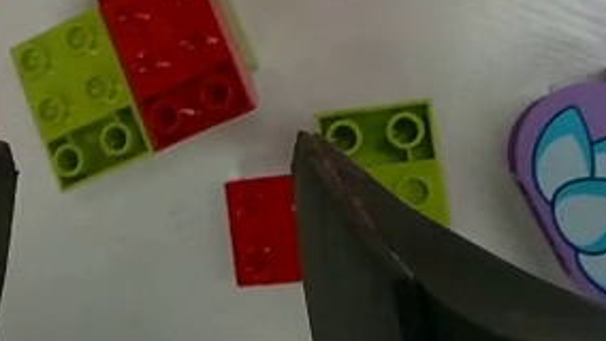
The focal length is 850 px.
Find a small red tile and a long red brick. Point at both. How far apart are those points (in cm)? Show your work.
Small red tile: pixel (263, 229), depth ≈ 24.7 cm
Long red brick: pixel (169, 30), depth ≈ 24.1 cm
Offset across the image ≈ 6.4 cm
Depth offset = 24.7 - 24.1 = 0.6 cm
Distance = √(offset across the image² + depth offset²) = √(6.4² + 0.6²) = 6.4 cm
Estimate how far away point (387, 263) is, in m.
0.088
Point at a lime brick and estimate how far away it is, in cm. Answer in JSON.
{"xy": [71, 94], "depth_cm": 24.9}
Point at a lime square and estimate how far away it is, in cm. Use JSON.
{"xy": [387, 154], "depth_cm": 22.3}
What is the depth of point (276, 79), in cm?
27.1
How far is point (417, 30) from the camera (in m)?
0.261
